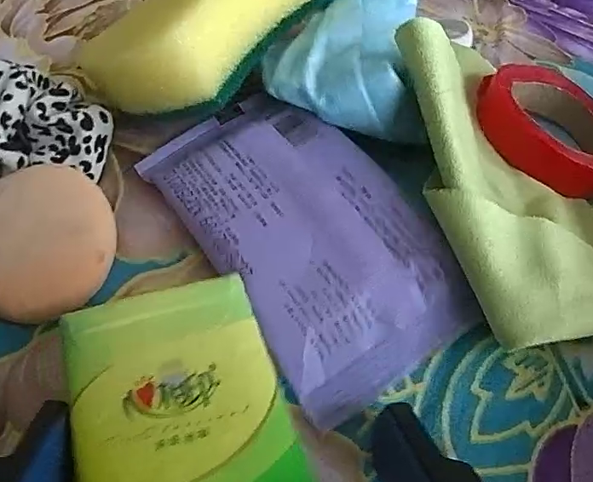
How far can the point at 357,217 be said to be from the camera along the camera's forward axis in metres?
0.14

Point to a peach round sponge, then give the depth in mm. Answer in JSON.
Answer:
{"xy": [38, 253], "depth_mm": 136}

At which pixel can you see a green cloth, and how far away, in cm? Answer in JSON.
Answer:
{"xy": [526, 222], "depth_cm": 13.3}

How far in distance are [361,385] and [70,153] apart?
12.1 cm

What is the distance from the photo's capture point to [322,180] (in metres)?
0.15

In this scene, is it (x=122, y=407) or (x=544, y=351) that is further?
(x=544, y=351)

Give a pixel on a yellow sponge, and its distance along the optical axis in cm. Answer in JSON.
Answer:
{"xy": [221, 16], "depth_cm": 15.3}

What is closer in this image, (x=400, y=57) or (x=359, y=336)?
(x=359, y=336)

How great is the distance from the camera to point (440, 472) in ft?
0.28

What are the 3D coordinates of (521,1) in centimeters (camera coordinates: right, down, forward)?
(12.9, -13.3, 25.3)

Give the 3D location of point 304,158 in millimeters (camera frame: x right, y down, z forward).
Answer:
(3, -24, 154)

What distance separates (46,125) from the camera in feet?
0.53

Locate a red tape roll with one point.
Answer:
[549, 131]

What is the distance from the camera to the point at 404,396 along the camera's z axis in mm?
126

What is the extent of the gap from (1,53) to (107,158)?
0.12 m

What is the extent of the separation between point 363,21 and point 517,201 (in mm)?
76

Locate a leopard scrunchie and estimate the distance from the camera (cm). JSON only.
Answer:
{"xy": [14, 118], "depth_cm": 15.3}

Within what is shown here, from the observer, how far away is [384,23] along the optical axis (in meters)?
0.17

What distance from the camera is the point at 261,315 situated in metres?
0.13

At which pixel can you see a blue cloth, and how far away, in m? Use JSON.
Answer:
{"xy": [340, 60], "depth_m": 0.154}

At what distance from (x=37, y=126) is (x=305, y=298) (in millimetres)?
110

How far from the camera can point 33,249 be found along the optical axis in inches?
5.35

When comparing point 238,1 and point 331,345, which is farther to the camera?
point 238,1
